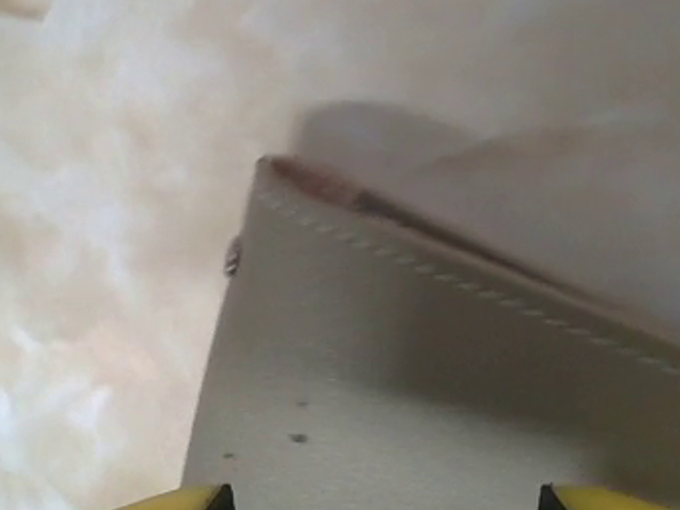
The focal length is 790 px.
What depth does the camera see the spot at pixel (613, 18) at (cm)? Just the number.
9.8
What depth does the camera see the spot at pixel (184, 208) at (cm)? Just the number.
14.0
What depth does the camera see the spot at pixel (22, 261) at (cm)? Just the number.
16.3
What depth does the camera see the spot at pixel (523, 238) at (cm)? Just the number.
11.2
